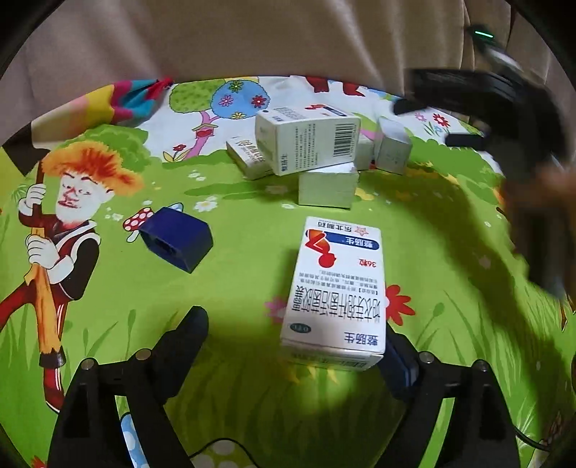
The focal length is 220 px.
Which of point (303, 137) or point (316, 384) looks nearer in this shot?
point (316, 384)

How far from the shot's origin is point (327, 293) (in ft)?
0.292

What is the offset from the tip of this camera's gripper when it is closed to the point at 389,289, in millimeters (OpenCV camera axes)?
(68, -8, 0)

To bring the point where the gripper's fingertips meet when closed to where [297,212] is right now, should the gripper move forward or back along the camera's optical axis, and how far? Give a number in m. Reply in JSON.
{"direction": "forward", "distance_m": 0.043}

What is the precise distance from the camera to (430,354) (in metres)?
0.069

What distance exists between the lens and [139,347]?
0.335 feet

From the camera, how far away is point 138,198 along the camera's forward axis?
0.186 metres

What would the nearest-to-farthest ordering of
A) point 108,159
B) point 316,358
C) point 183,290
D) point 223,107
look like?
1. point 316,358
2. point 183,290
3. point 108,159
4. point 223,107

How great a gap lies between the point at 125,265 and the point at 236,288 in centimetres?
9.3

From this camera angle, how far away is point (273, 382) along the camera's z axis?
9.7 cm

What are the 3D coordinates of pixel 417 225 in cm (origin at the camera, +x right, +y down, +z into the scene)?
(11.7, -2.0, 16.9)

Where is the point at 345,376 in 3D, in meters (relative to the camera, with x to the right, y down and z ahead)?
(0.032, 0.066, 0.098)

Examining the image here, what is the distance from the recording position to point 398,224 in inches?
6.69

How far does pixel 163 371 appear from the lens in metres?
0.064

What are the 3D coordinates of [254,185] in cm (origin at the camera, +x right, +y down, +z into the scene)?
(-2.7, -5.8, 19.7)

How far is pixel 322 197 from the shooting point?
0.171m

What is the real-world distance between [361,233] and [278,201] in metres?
0.091

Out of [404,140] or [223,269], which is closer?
[223,269]

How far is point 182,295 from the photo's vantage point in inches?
4.97

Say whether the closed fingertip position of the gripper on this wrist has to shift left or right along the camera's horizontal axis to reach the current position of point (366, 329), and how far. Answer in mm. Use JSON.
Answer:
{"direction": "right", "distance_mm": 33}

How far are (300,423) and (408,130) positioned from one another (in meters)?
0.418

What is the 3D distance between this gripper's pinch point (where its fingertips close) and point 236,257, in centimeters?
4.5

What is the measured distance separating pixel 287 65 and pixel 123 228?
13.65 inches

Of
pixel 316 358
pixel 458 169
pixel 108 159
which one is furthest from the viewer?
pixel 458 169

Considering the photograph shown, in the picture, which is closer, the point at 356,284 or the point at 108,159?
the point at 356,284

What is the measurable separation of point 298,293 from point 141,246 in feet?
0.445

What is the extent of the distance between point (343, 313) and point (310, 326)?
0.015 m
